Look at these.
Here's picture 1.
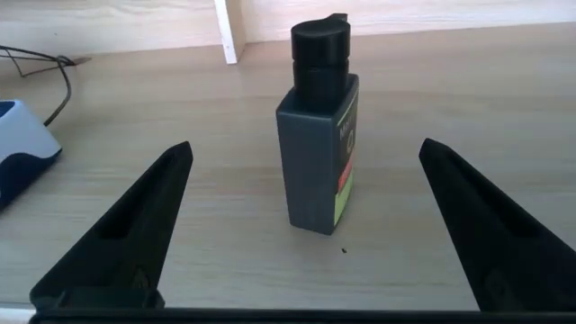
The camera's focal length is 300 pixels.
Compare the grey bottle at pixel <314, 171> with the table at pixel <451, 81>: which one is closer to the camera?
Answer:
The grey bottle is the nearer one.
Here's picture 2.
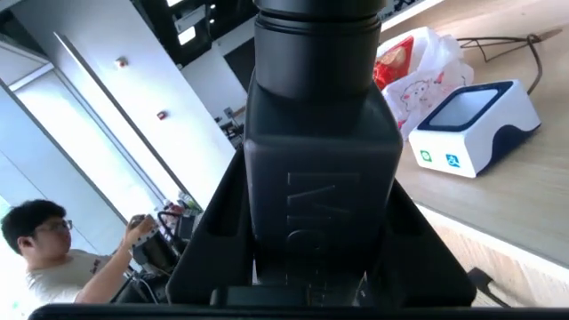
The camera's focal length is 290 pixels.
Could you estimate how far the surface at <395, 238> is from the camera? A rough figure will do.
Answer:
It's roughly 0.08 metres from the lens.
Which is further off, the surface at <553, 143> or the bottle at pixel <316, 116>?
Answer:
The farther one is the surface at <553, 143>.
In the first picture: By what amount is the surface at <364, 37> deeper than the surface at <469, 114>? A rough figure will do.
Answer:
Looks like 0.17 metres.
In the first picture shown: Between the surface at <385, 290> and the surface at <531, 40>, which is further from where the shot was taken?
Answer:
The surface at <531, 40> is deeper.
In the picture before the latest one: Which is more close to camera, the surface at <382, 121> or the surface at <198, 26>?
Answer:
It looks like the surface at <382, 121> is nearer.
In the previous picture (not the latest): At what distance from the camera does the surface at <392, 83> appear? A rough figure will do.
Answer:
That's 0.36 metres.
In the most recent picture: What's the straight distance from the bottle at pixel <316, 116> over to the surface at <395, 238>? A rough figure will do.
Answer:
0.04 metres or so.
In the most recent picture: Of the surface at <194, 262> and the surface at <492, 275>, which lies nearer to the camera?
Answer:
the surface at <194, 262>
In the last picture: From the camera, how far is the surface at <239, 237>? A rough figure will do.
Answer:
Approximately 0.08 metres.
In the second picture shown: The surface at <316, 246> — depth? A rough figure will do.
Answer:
About 0.08 metres from the camera.
